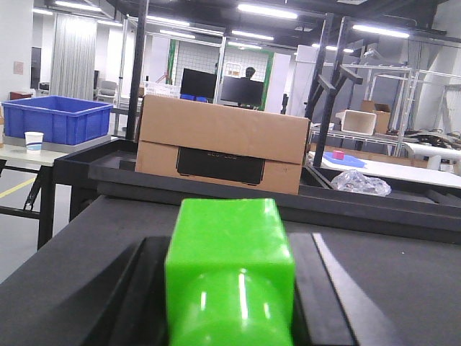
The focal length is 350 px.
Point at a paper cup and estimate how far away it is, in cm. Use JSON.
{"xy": [34, 141], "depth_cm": 139.2}
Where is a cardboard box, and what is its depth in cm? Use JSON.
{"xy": [222, 140], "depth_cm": 97.2}
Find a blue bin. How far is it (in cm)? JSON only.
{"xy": [58, 119], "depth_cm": 145.4}
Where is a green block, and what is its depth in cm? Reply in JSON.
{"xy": [228, 259], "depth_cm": 8.1}
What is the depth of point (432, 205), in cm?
120.1
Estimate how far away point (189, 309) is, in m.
0.076
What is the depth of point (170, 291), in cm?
8.2
